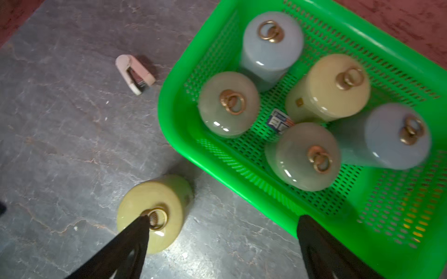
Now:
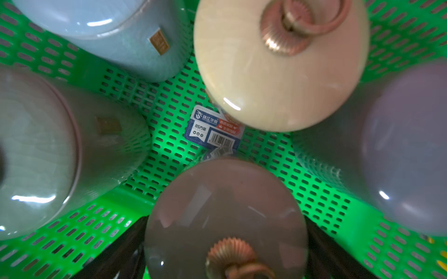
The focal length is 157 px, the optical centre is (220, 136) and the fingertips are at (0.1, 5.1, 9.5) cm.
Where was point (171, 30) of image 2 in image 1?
[286, 72]
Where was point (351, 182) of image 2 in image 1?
[360, 152]
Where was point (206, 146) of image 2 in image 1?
[277, 131]
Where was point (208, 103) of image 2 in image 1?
[282, 108]
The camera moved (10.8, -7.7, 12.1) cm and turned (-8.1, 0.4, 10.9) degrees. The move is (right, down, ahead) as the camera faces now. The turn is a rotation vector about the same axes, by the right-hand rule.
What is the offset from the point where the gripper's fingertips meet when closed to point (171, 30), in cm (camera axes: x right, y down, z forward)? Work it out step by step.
In image 1: (286, 72)
Lens distortion: small
Without the rotation = (286, 72) rotated by (8.1, -0.4, -10.9) degrees = (273, 32)
Disparity in x = 273 - 171 = 102 px
Pixels from centre = 273 - 220 = 53 px
Depth = (focal length * move right - pixels from centre * move ahead) / disparity = (157 * 10.8 - 53 * 12.1) / 102 = (1695.6 - 641.3) / 102 = 1054.3 / 102 = 10.3 cm
Right of the camera ≈ -3.3 cm
Down from the camera ≈ -6.5 cm
From the fingertips = (right, down, depth) - fingertips = (-3.3, -6.5, 10.3) - (0.1, 5.1, 9.5) = (-3.4, -11.6, 0.8) cm
Is that point where the fingertips would close? no
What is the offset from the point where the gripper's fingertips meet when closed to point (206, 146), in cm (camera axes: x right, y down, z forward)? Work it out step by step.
In image 1: (277, 131)
Lens distortion: small
Without the rotation = (277, 131) rotated by (8.1, -0.4, -10.9) degrees = (273, 98)
Disparity in x = 273 - 206 = 67 px
Pixels from centre = 273 - 220 = 53 px
Depth = (focal length * move right - pixels from centre * move ahead) / disparity = (157 * 10.8 - 53 * 12.1) / 67 = (1695.6 - 641.3) / 67 = 1054.3 / 67 = 15.7 cm
Right of the camera = (x - centre x) * depth / focal length = (206 - 220) * 15.7 / 157 = -1.4 cm
Down from the camera = (y - centre y) * depth / focal length = (146 - 136) * 15.7 / 157 = 1.0 cm
From the fingertips = (right, down, depth) - fingertips = (-1.4, 1.0, 15.7) - (0.1, 5.1, 9.5) = (-1.5, -4.1, 6.2) cm
Is that point where the fingertips would close? no
